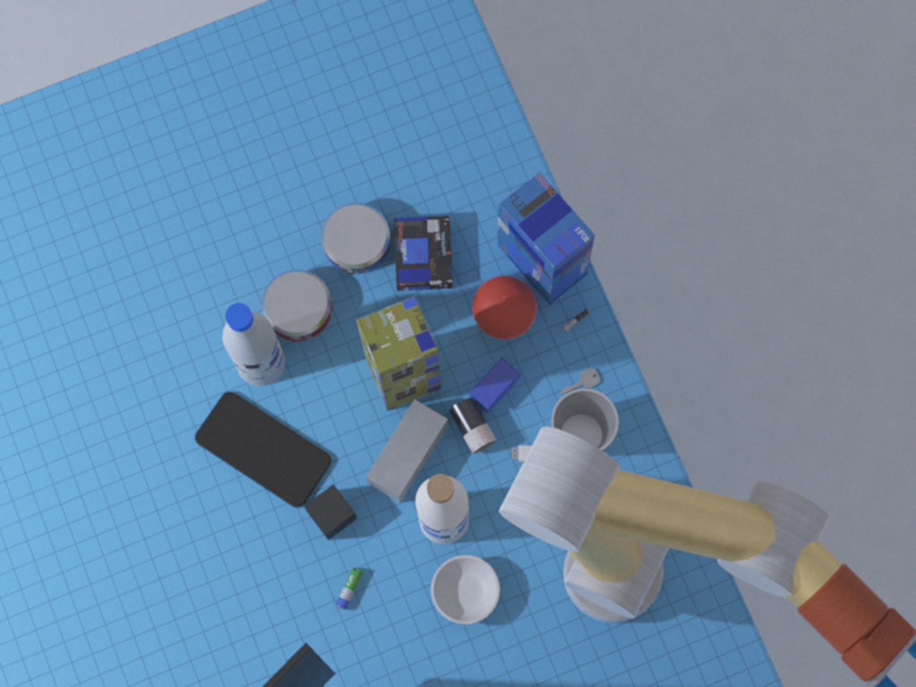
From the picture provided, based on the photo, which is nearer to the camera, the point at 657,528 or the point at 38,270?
the point at 657,528

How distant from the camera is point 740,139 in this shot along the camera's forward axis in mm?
3286

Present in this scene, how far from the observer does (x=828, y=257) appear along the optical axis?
3.24 metres

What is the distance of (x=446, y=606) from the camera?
2.36 m

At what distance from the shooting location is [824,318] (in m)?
3.21

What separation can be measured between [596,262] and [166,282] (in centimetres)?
97.2

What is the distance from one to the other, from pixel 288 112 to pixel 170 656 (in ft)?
2.30

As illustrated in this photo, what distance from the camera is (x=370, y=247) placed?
2.44 meters

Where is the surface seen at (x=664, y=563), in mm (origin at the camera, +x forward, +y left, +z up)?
(2377, -248, -265)

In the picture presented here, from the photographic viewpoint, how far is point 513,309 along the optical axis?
2.38 meters

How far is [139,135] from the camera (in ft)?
8.25

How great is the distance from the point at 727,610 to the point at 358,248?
63.0 centimetres

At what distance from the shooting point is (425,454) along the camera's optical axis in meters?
2.37

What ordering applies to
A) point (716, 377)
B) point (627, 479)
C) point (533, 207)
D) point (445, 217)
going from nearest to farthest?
1. point (627, 479)
2. point (533, 207)
3. point (445, 217)
4. point (716, 377)

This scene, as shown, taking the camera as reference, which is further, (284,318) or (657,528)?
(284,318)

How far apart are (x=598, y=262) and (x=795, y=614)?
25.52 inches

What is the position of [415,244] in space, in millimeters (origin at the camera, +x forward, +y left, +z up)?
(2449, 53, 123)

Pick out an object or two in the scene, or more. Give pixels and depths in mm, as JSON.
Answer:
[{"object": "battery", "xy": [349, 589], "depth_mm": 2360}]
